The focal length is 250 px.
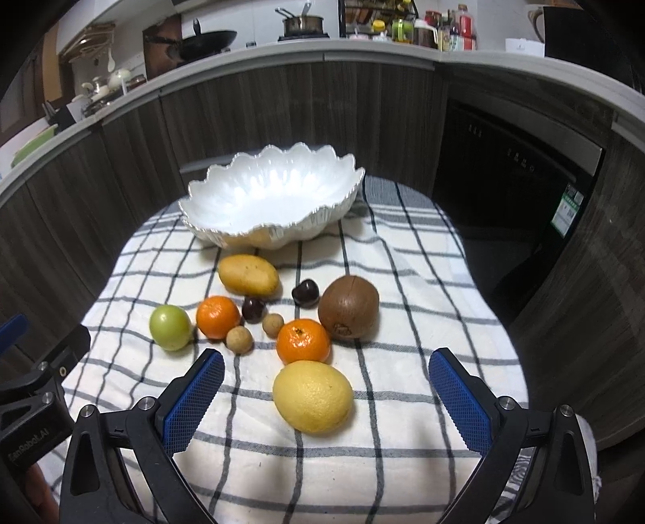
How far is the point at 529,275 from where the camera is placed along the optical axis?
1.240ft

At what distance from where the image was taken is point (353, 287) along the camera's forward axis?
21.9cm

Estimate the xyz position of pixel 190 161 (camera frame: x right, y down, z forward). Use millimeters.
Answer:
(-522, -444, 775)

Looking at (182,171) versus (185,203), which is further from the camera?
(182,171)

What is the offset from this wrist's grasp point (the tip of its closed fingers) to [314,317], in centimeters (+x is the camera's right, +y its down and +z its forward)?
(-1.4, 0.5, 12.7)

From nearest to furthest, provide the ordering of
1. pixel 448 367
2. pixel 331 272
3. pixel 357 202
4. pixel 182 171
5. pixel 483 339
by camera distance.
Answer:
1. pixel 448 367
2. pixel 483 339
3. pixel 331 272
4. pixel 357 202
5. pixel 182 171

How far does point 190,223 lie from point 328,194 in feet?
0.74

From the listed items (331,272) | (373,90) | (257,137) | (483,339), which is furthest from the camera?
(257,137)

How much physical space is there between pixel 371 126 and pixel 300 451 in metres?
0.86

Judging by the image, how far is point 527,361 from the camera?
0.37m

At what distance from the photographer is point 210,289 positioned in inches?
11.31

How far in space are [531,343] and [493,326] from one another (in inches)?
10.49

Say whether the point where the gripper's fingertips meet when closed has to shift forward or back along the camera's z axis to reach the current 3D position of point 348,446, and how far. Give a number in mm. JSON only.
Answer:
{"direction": "forward", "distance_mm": 35}

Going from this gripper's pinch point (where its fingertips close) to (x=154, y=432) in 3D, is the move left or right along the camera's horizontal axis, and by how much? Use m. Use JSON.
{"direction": "left", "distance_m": 0.052}

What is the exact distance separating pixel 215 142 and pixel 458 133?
0.81 metres

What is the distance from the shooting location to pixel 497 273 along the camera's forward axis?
504 millimetres

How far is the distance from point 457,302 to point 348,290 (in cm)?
13.9

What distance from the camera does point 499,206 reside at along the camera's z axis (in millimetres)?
460

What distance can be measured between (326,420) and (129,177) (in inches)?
46.94

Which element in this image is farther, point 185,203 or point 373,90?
point 373,90

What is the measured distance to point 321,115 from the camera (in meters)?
0.69

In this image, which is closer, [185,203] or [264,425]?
[264,425]

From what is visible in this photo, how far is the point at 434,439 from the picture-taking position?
0.16 metres

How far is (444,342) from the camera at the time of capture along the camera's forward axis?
0.23m

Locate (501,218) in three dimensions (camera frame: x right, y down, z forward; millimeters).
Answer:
(405, -137, 460)

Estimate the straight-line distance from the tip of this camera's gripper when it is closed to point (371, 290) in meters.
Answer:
0.10

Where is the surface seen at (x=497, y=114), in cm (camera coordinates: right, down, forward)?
(38.7, -36.9, 37.2)
